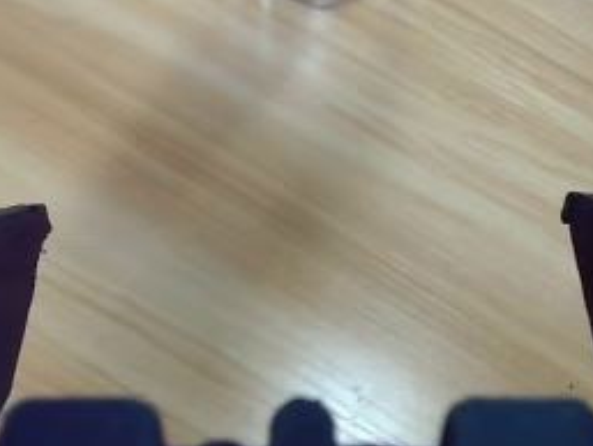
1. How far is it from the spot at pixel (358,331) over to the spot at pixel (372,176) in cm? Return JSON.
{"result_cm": 8.0}
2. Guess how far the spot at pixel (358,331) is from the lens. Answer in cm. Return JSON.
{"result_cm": 34.3}
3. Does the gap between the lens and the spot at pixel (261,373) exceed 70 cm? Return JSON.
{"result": false}
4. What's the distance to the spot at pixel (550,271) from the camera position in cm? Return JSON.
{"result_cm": 35.3}
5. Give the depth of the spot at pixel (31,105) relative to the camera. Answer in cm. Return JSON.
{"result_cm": 35.2}
